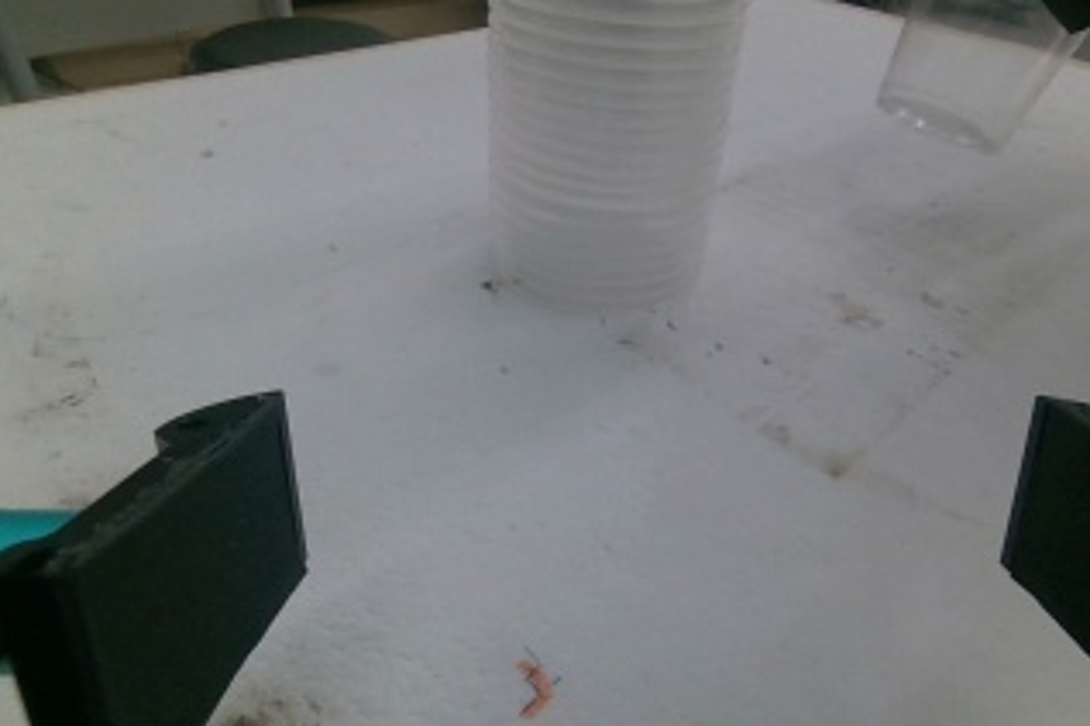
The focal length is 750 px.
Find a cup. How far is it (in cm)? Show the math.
Position in the image: (981, 53)
Edges: (903, 40), (1044, 87)
Apparent span = √((1044 - 903)² + (87 - 40)²) = 149 px
True span ≈ 4.8 cm
Distance from the camera = focal length · true span / apparent span = 750 · 4.8 / 149 = 24.2 cm
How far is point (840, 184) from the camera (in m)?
0.321
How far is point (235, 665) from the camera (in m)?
0.078
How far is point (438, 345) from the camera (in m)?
0.211
